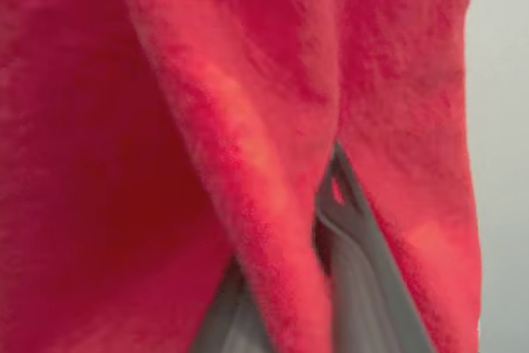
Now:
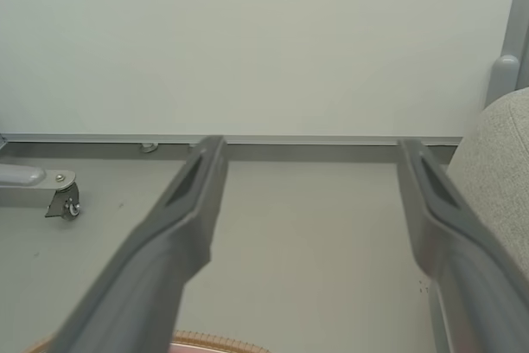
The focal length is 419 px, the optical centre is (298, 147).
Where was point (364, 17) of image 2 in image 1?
[515, 235]
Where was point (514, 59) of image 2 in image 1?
out of view
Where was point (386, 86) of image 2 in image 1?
[519, 310]
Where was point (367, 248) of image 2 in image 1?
out of view
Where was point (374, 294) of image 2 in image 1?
out of view
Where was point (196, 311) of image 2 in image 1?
out of view
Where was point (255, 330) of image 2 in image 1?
out of view
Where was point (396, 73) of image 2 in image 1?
out of view
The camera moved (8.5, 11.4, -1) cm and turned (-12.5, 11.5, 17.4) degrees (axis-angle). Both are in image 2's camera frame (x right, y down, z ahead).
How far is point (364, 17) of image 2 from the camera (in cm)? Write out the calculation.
Same point in image 1: (515, 235)
Lens distortion: small
Corrected for the turn = (515, 235) rotated by (12.5, -11.5, -17.4) degrees = (419, 89)
Shift in y = 89 - 17 = 72 px
Pixels from centre = 89 - 147 = -58 px
Depth = (focal length · move down - pixels from centre · move ahead) / shift = (419 · 11.4 - (-58) · (-1)) / 72 = (4776.6 - 58) / 72 = 4718.6 / 72 = 65.5 cm
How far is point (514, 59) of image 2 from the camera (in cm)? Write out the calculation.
Same point in image 1: out of view, so can't triangulate
Depth ≈ 65.6 cm
